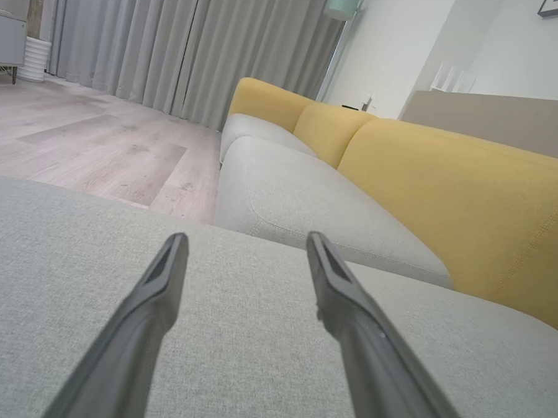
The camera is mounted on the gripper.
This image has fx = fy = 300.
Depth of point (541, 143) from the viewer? 42.6 inches
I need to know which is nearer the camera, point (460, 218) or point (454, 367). point (454, 367)
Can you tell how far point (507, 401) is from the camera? 11.9 inches
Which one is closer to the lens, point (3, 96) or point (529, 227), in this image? point (529, 227)
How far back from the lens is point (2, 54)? 74.8 inches
